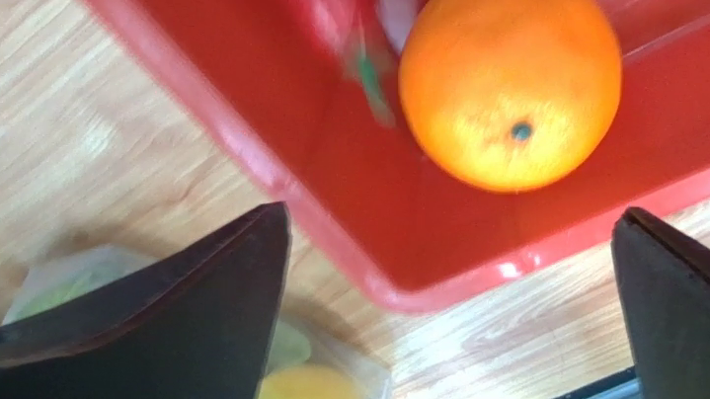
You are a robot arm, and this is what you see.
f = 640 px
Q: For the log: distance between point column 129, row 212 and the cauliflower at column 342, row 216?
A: No cauliflower in view
Q: Need depth of point column 7, row 188 from the camera.
A: About 0.332 meters
Q: Does the photo show an orange? Write 1 for yes and 0 for no.
A: 1
Q: Please tell me the depth of point column 96, row 389 as seen from the camera.
A: About 0.077 meters
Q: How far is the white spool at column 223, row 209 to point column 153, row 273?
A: Not visible
